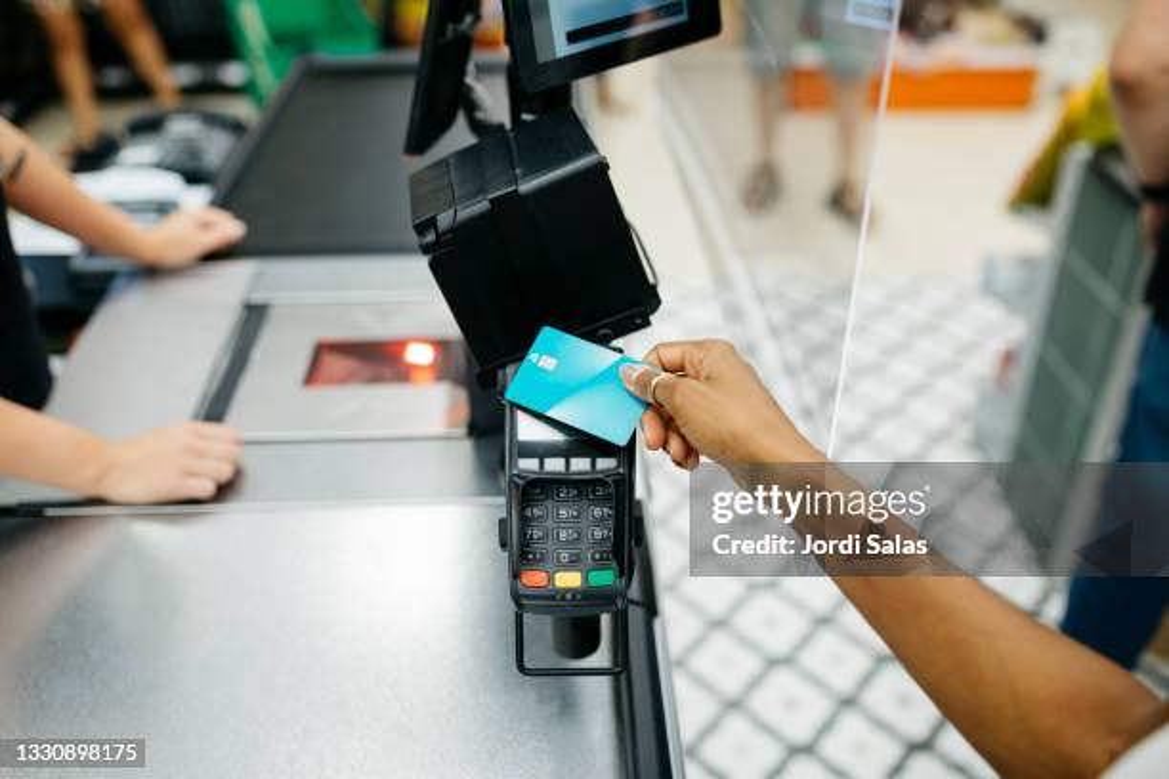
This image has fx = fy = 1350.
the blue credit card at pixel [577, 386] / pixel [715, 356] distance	11 cm
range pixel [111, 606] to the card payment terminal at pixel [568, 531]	36 cm
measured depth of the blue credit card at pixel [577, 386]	84 cm
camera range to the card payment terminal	83 cm
